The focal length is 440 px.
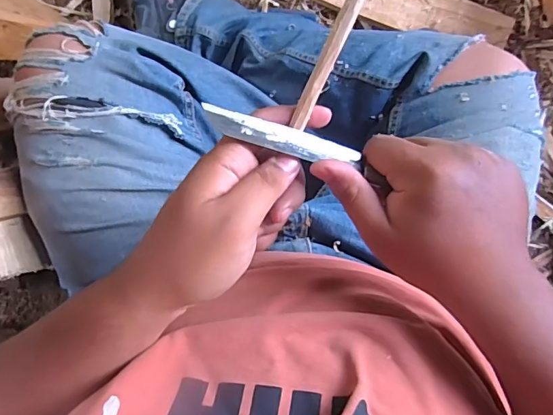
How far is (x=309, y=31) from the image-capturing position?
0.61 m

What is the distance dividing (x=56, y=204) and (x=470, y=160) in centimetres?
37.5

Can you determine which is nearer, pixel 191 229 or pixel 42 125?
pixel 191 229

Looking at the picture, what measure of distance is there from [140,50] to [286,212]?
1.006ft

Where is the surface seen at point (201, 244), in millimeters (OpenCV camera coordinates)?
(-43, 20, 252)

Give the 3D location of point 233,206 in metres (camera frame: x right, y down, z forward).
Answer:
(-0.026, -0.002, 0.257)

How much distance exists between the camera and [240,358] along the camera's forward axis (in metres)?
0.30

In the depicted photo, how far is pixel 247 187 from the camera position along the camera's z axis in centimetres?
26.6

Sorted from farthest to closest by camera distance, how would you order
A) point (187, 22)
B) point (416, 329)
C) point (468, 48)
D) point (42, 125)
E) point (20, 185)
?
1. point (187, 22)
2. point (468, 48)
3. point (20, 185)
4. point (42, 125)
5. point (416, 329)

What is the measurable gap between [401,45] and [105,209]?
0.41m

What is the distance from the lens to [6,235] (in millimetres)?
479

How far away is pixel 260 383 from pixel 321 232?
204mm

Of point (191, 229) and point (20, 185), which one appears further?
point (20, 185)

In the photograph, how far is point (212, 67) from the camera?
1.778ft

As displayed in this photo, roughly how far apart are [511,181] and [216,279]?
0.20m

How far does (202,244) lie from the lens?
252mm

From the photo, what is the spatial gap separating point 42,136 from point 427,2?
2.087ft

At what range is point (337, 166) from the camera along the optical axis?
28.1 centimetres

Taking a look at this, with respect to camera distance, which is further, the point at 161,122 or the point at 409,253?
the point at 161,122

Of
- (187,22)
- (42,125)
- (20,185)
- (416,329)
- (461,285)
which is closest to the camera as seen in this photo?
(461,285)

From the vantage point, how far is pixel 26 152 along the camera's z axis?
453 millimetres

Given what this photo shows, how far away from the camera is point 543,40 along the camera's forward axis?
74.5cm

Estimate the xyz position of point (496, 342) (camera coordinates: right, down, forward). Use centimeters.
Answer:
(13.7, 8.2, 29.1)
